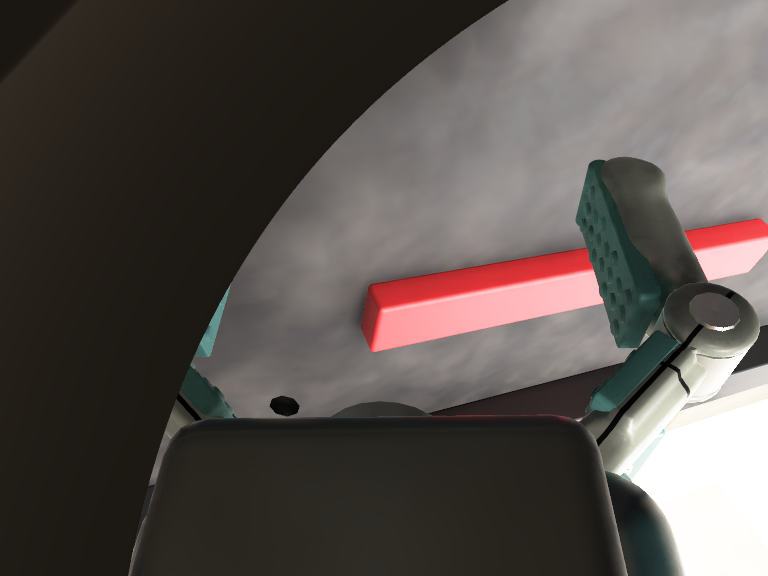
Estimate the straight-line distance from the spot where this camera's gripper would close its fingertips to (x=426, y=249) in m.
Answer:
0.105

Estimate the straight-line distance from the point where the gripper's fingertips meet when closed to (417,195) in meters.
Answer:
0.082

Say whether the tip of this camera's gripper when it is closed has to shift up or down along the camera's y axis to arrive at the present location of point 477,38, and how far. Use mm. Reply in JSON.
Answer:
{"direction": "up", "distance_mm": 51}

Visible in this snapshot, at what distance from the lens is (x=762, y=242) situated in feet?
0.948

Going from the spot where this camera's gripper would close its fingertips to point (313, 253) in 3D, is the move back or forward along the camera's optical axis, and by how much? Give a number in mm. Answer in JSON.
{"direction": "forward", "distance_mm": 84}

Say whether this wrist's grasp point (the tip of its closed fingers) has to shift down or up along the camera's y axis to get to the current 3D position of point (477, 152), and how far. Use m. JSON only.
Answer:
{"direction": "up", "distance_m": 0.027}

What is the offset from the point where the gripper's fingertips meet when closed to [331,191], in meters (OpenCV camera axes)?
(-0.022, -0.012, 0.066)

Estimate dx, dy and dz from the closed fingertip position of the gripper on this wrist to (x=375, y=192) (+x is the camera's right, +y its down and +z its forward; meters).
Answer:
(-0.007, -0.013, 0.073)

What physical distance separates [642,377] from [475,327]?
0.171 metres

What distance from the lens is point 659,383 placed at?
0.258 ft

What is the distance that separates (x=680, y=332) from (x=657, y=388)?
0.011 meters

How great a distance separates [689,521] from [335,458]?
23.983 feet

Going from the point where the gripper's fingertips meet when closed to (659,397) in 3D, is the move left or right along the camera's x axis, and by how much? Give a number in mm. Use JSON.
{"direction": "right", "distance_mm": 33}

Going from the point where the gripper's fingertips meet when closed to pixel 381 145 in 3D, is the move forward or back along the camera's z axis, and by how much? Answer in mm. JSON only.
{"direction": "forward", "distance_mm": 59}

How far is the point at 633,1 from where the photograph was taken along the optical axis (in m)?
0.171

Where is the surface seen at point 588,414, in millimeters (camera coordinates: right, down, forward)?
(29, 18, 81)

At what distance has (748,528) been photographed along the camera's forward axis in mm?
6151

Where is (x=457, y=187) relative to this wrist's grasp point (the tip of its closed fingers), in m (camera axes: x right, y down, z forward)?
(0.021, -0.016, 0.085)

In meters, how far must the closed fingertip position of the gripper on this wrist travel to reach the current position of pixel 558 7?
0.088

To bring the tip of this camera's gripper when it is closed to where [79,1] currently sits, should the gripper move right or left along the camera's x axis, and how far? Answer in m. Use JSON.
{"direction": "left", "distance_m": 0.026}
